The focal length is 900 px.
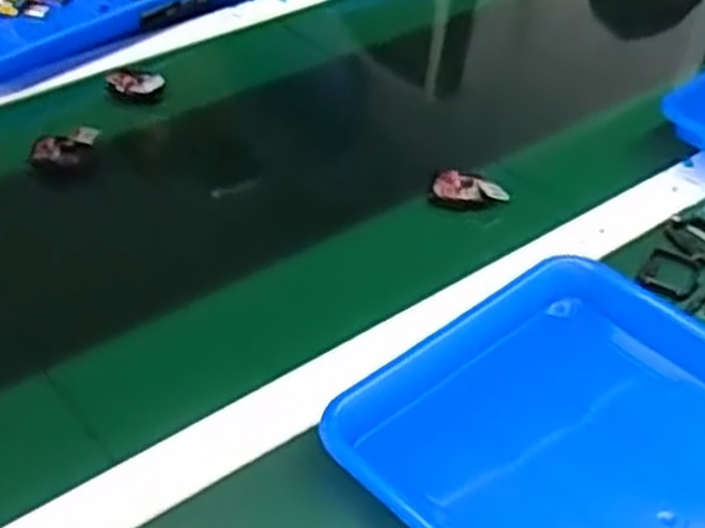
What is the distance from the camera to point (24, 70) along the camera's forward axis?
79.1 centimetres

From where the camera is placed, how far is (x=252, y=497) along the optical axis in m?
0.488

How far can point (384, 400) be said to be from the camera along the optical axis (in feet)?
1.732

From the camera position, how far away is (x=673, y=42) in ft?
5.700

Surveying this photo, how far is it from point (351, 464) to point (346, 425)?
0.027 metres

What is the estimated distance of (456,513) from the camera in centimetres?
48.6

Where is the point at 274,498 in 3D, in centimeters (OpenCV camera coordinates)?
(-4.4, 13.1, 48.9)

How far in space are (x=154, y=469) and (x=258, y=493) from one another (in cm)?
6.0

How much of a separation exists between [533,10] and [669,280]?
69.03 inches

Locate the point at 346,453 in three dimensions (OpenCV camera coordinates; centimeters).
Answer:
(-0.4, 10.6, 49.3)

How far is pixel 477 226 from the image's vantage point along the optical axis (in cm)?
71.3

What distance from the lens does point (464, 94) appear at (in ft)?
8.004

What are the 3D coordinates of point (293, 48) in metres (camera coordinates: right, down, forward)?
(-0.065, -0.226, 0.961)

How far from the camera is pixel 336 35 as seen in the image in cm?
99.7

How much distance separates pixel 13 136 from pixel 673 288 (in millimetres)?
538

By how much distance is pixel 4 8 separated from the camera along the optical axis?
0.865 m

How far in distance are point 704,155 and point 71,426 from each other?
0.556 metres

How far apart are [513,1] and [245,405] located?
1.982 meters
